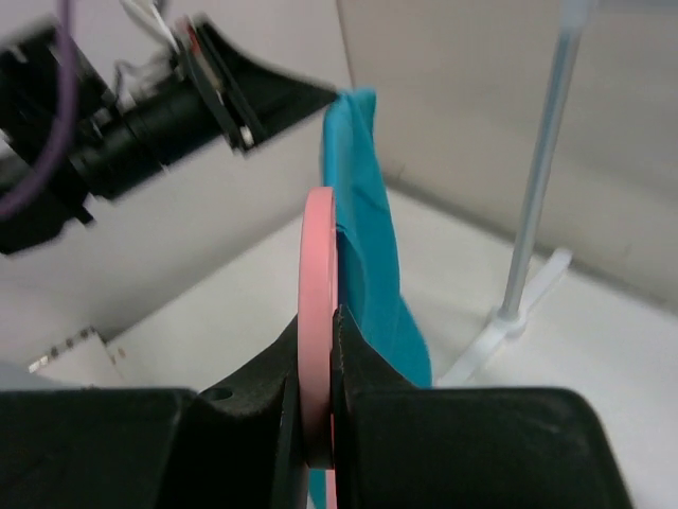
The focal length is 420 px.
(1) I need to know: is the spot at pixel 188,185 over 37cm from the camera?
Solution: yes
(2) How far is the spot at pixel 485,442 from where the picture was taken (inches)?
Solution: about 1.2in
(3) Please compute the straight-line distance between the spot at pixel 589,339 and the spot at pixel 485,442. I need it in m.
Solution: about 0.736m
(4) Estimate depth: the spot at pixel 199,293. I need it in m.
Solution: about 0.879m
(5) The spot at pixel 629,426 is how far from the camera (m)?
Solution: about 0.548m
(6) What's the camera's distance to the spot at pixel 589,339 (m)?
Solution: about 0.650m
